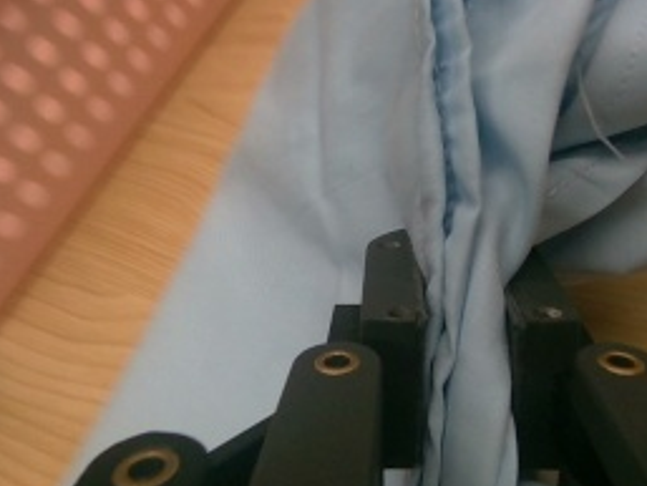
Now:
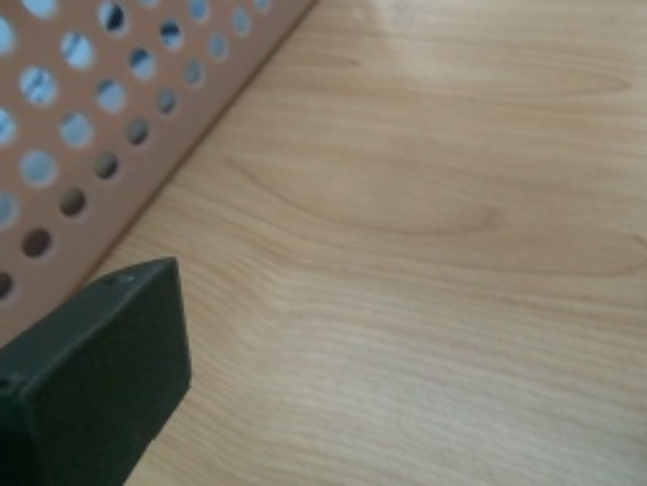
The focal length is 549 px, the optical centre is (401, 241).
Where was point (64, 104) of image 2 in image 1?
[62, 62]
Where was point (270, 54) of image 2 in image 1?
[222, 18]
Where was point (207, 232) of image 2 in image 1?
[176, 151]
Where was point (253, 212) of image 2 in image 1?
[207, 133]
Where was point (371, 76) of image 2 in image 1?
[294, 26]
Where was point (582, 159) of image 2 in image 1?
hidden
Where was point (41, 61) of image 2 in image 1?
[43, 32]
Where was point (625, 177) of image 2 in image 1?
hidden
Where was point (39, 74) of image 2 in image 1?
[42, 41]
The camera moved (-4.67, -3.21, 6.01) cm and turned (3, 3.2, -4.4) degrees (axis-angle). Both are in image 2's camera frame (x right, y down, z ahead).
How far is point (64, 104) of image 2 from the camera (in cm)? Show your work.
In image 1: (62, 62)
Lens distortion: small
With the camera's turn undone = (62, 62) rotated by (-3, -3.2, 4.4) degrees = (39, 60)
Parallax in y = 60 - 104 = -44 px
Pixels from centre = 60 - 241 = -181 px
Depth = (focal length * move down - pixels from centre * move ahead) / parallax = (549 * (-3.21) - (-181) * 6.01) / (-44) = (-1762.29 - (-1087.81)) / (-44) = -674.48 / (-44) = 15.3 cm
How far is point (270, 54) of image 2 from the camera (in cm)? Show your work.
In image 1: (222, 18)
Lens distortion: small
With the camera's turn undone = (222, 18) rotated by (-3, -3.2, 4.4) degrees = (208, 33)
Parallax in x = 208 - 270 = -62 px
Pixels from centre = 208 - 401 = -193 px
Depth = (focal length * move right - pixels from centre * move ahead) / parallax = (549 * (-4.67) - (-193) * 6.01) / (-62) = (-2563.83 - (-1159.93)) / (-62) = -1403.9 / (-62) = 22.6 cm
